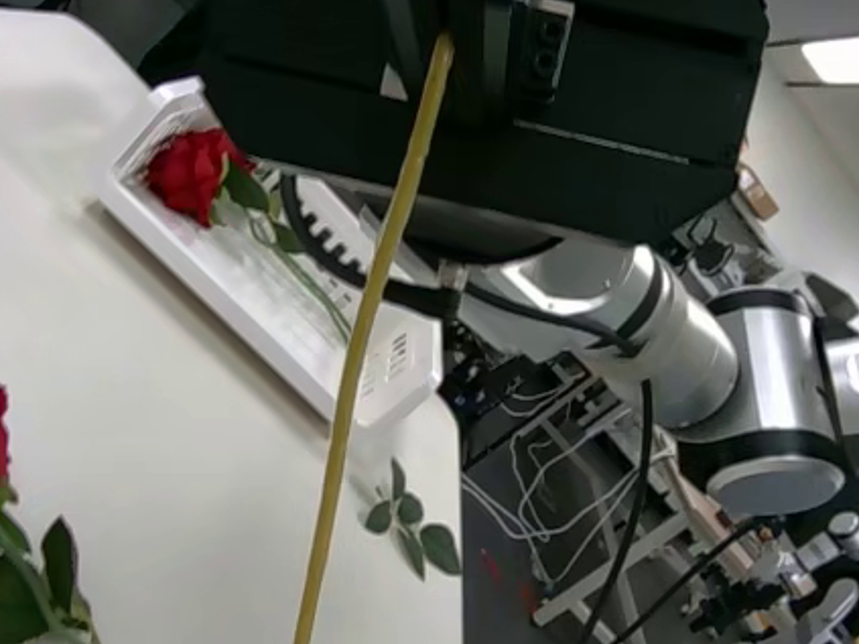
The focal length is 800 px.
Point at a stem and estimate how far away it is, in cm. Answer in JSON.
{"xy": [29, 577], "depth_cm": 35.6}
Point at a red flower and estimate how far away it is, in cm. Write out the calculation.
Location: (191, 175)
Edge pixels: (165, 146), (220, 187)
Size in pixels = √((220 − 165)² + (187 − 146)²) = 69 px
Actual size ≈ 6.4 cm
Depth = focal length × actual size ÷ size in pixels = 800 × 6.4 ÷ 69 = 74.2 cm
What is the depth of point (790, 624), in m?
2.36
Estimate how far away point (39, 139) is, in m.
0.70
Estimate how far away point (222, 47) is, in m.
0.17
